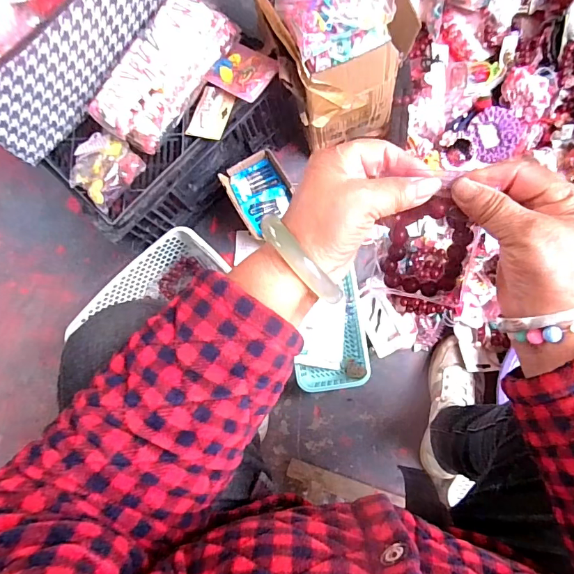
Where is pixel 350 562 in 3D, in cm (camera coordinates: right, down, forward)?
(3.4, 14.5, 20.7)

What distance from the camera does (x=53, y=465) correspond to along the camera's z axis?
0.241 metres

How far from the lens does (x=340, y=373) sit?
2.430ft

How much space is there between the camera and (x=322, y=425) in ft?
2.429

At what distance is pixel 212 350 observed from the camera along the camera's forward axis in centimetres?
24.5

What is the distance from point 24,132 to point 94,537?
0.595m

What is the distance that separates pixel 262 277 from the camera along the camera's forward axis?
0.832 ft

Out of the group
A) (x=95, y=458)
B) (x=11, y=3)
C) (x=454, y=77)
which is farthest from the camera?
(x=454, y=77)

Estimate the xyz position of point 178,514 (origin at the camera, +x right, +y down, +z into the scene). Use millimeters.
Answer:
(-65, 141, 254)

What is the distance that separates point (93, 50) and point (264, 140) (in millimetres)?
288

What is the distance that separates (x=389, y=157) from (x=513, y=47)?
729mm

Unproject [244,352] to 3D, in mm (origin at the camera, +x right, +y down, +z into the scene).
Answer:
(-24, 39, 245)

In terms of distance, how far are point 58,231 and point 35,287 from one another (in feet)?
0.406

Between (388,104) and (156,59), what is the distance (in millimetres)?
377

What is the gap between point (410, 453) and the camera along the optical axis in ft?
2.335

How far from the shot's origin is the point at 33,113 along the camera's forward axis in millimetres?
601

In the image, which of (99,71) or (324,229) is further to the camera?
(99,71)

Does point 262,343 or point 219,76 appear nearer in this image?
point 262,343

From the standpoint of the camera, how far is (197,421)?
0.248 metres

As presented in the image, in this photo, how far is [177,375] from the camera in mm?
246

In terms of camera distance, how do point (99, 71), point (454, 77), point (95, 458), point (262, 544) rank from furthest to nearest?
1. point (454, 77)
2. point (99, 71)
3. point (95, 458)
4. point (262, 544)

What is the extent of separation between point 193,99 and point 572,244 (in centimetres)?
60.1
